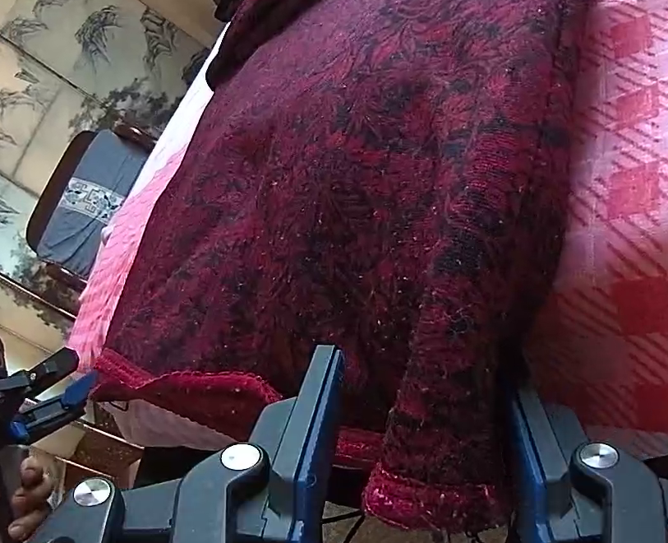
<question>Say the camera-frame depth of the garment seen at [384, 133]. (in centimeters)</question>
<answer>It's 13.5 cm away.</answer>
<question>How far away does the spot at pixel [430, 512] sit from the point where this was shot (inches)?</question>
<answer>Estimated at 3.4 in.</answer>
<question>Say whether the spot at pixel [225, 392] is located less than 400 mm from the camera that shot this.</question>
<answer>yes</answer>
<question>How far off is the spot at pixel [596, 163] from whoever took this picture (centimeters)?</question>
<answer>Its depth is about 9.6 cm.</answer>
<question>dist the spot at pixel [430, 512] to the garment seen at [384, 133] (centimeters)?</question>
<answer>Just about 9.7 cm.</answer>
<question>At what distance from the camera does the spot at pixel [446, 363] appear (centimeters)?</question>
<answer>It's 8.9 cm away.</answer>
